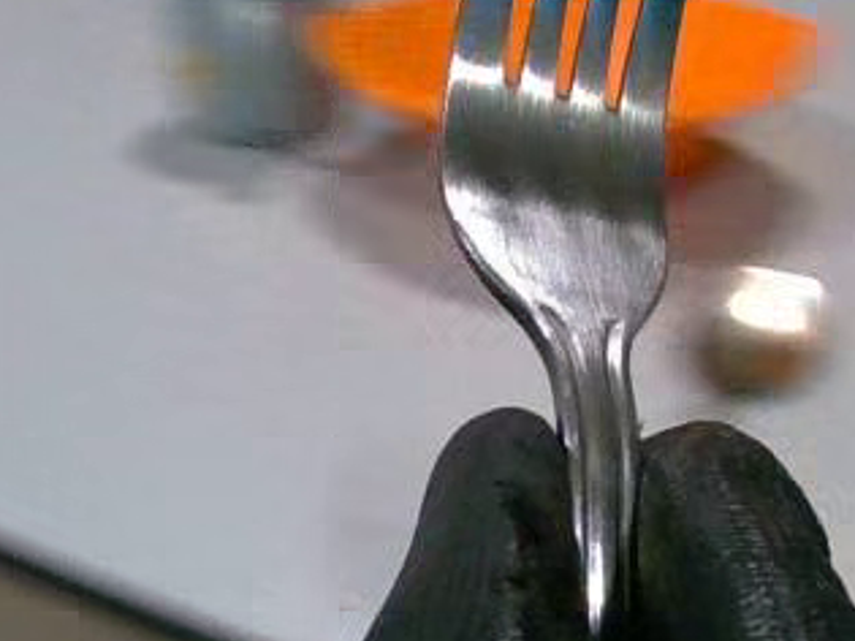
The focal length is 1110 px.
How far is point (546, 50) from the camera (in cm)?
12.2
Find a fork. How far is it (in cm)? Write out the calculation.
Pixel: (552, 137)
Edges: (444, 186), (663, 213)
Apparent size = √((663 - 444)² + (213 - 186)²) = 221 px
True size ≈ 2.4 cm
Depth = focal length × true size / apparent size = 1110 × 2.4 / 221 = 12.1 cm
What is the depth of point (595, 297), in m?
0.114
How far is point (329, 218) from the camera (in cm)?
42.5
